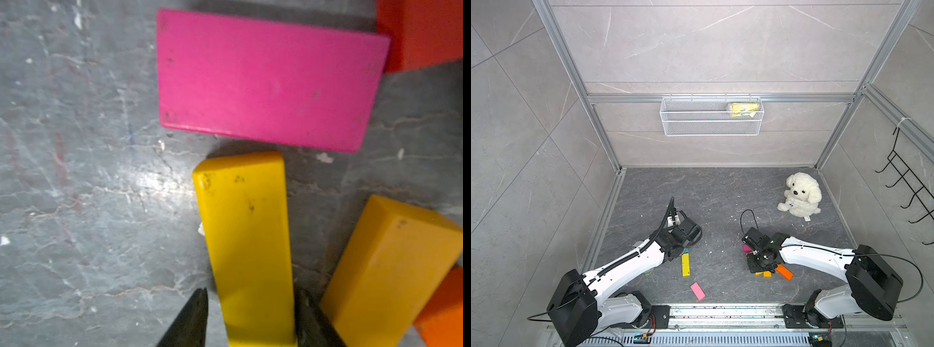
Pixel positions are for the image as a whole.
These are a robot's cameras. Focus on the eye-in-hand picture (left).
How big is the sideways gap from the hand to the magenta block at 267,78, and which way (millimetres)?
2 mm right
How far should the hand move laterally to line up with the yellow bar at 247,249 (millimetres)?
4 mm left
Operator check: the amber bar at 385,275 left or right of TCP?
right
